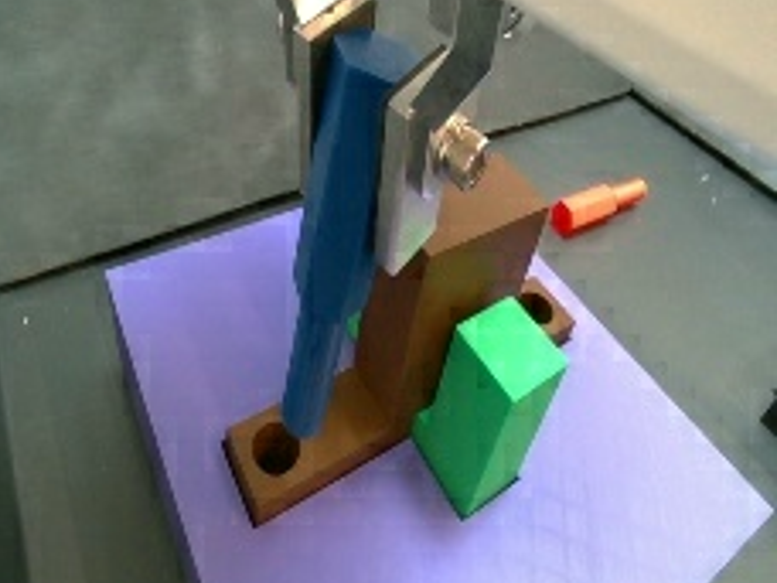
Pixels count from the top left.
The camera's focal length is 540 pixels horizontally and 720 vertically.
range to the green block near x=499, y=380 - 184mm
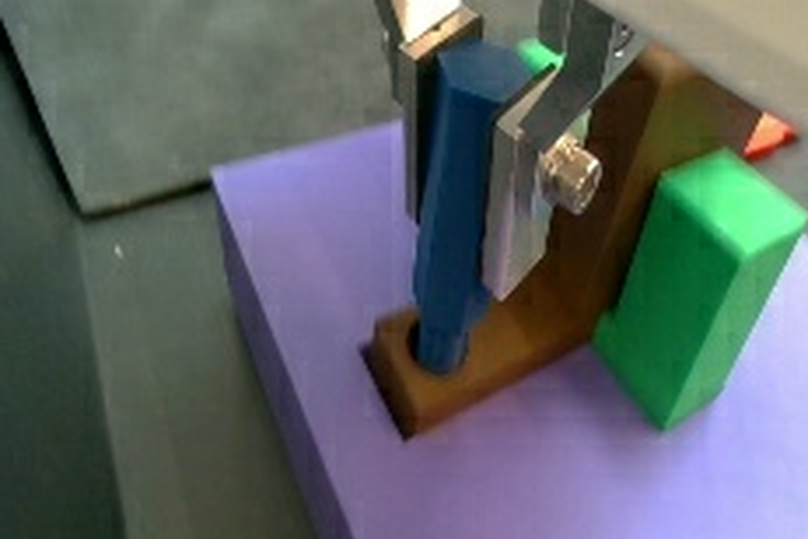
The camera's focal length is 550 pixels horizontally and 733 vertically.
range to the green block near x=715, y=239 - 147mm
